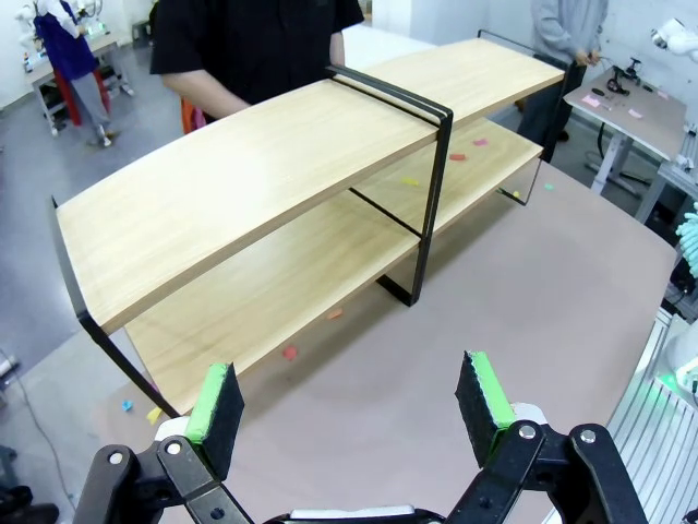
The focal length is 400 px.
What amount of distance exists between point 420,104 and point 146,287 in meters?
0.34

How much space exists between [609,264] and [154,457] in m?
0.90

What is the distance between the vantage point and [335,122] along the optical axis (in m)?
0.43

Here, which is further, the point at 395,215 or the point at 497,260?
the point at 497,260

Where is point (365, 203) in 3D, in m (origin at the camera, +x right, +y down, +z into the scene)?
(0.027, -0.100, 0.609)

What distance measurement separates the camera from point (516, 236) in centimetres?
78.5

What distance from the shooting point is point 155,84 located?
3.55 m

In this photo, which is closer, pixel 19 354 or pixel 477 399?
pixel 477 399

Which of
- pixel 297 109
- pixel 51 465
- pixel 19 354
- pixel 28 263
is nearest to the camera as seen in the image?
pixel 297 109

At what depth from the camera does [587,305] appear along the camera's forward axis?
0.67 meters

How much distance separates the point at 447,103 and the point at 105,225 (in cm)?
42.1

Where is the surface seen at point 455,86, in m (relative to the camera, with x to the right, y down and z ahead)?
(0.150, -0.254, 0.504)

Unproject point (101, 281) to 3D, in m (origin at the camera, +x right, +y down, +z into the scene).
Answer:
(-0.200, 0.011, 0.278)

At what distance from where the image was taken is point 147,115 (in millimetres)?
3066

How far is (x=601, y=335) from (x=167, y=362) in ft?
2.34

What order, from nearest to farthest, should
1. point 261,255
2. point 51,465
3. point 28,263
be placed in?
point 261,255, point 51,465, point 28,263

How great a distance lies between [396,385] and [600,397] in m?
0.35

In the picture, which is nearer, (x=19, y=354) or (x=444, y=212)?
(x=444, y=212)

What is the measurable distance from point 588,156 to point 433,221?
2.82 meters

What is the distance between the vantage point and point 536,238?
782 millimetres

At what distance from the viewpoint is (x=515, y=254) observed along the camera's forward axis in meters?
0.75

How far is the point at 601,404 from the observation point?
0.54 m

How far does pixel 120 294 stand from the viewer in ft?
0.89
